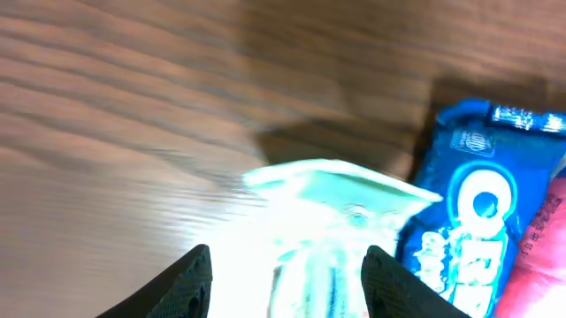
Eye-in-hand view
Ranking the objects by how close they appear to the image's bottom edge, closest first, does the mint-green packet located at (342, 208) rank above the blue Oreo pack located at (493, 157)?
yes
Suppose the photo is turned upside down. Does the blue Oreo pack located at (493, 157) end up nearer the bottom than the mint-green packet located at (342, 208)?
yes
If the blue Oreo pack located at (493, 157) were pushed sideways until it fit snugly against the mint-green packet located at (342, 208), which way would it travel in the photo, left or right?
left
Would light from a torch held at the mint-green packet located at (342, 208) have to travel left or right across the picture to reach the blue Oreo pack located at (493, 157)?
right
